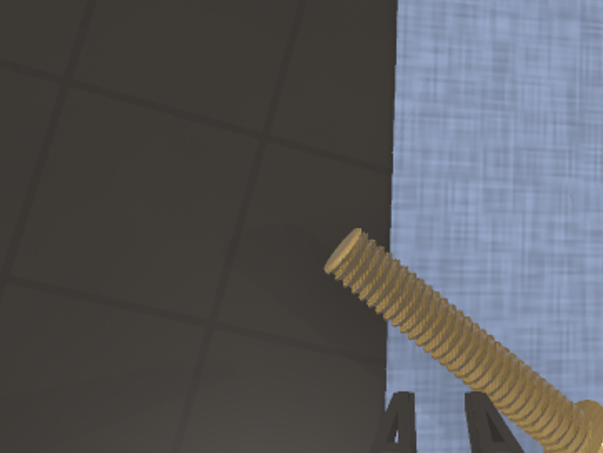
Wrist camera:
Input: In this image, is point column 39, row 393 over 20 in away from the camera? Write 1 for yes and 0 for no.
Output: 0
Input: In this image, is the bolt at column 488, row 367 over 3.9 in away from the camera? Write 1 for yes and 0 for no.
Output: 1
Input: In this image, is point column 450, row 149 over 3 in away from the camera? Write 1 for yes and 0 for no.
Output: 1
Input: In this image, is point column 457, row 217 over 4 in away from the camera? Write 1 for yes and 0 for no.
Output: 1
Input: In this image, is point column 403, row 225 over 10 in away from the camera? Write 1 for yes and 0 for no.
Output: 0
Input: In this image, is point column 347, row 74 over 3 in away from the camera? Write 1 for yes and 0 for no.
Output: 1
